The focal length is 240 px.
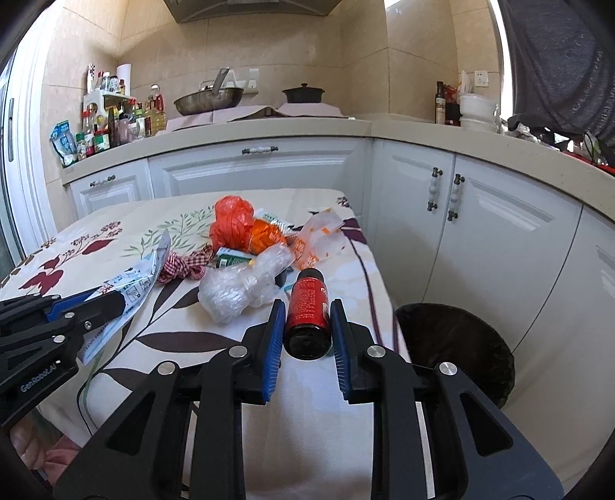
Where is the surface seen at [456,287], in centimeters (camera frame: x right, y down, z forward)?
(38.6, 10.4, 52.6)

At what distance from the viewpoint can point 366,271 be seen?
0.242 meters

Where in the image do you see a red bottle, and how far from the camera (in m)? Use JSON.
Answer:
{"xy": [308, 308], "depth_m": 0.115}

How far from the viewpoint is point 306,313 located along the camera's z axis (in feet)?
0.366

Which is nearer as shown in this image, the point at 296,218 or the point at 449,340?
the point at 296,218

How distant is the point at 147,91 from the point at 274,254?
4.699 ft

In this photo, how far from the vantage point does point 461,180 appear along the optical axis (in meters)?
0.459

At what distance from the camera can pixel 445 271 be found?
0.565 meters

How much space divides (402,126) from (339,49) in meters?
0.925

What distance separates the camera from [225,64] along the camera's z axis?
0.941 m

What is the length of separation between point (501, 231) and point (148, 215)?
2.462 ft

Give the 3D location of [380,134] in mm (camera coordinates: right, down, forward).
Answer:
(248, -391, 730)

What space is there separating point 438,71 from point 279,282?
1.204 metres

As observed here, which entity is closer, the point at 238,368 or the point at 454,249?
the point at 238,368

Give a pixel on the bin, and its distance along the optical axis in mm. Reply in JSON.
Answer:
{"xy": [457, 345], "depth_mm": 400}

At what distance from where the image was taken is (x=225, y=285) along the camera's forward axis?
0.557ft

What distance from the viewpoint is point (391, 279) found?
0.857 m

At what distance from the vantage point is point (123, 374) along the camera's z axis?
119 mm

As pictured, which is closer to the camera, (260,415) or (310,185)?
(260,415)
